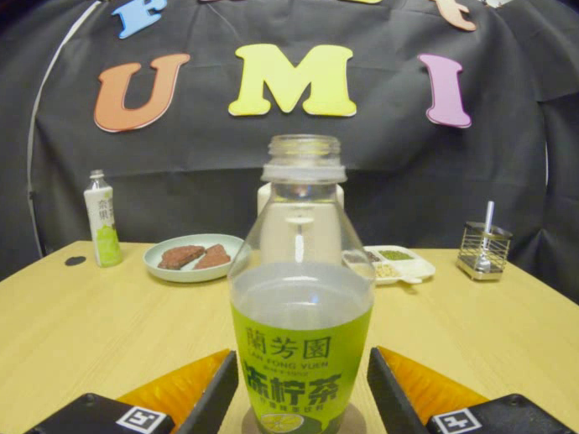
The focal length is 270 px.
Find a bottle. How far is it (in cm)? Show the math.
Position in the image: (303, 273)
Edge pixels: (230, 293), (372, 293)
Apparent span = 372 - 230 = 142 px
Real span ≈ 5.6 cm
Distance = focal length · real span / apparent span = 270 · 5.6 / 142 = 10.6 cm
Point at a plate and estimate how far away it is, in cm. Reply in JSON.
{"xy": [187, 274], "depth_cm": 37.4}
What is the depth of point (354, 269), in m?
0.10
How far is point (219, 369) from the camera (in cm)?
11.7
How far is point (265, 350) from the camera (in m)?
0.10
